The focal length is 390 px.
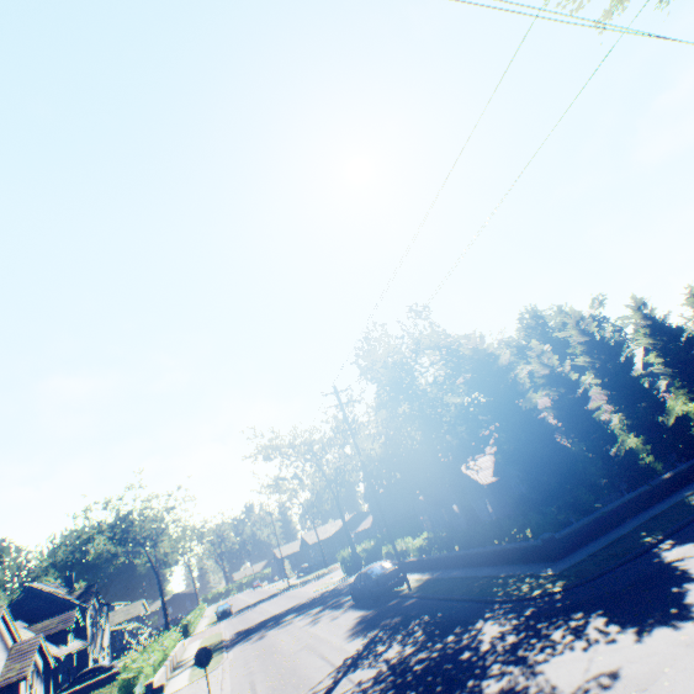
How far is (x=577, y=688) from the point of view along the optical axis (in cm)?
720

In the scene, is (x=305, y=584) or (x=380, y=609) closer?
(x=380, y=609)

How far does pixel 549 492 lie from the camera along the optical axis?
17.6 meters

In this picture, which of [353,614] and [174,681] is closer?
[353,614]

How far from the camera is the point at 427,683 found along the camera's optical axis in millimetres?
9823

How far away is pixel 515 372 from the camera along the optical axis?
19107 millimetres

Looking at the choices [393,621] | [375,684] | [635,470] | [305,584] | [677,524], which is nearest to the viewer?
[375,684]

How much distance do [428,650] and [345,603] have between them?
16022mm

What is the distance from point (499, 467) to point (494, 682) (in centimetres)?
2533

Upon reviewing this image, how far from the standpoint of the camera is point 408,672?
10.9 m

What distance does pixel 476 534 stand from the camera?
20299 millimetres

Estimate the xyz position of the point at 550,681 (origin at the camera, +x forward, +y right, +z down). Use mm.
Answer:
(7767, 3932, 6454)

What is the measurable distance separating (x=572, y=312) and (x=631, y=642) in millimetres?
21004

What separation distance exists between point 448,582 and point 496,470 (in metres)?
14.6

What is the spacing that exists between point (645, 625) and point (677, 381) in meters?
22.5

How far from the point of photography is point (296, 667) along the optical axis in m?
15.9

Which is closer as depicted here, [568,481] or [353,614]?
[568,481]

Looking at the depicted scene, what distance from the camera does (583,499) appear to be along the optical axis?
16.7 m

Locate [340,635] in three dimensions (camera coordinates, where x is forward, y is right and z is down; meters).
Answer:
(18.08, -0.27, 12.97)

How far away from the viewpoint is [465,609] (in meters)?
14.4

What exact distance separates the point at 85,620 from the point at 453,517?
138 ft

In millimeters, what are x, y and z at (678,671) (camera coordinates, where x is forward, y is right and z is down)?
(6541, 5408, 5287)

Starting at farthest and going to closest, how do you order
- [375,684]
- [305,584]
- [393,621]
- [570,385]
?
1. [305,584]
2. [570,385]
3. [393,621]
4. [375,684]
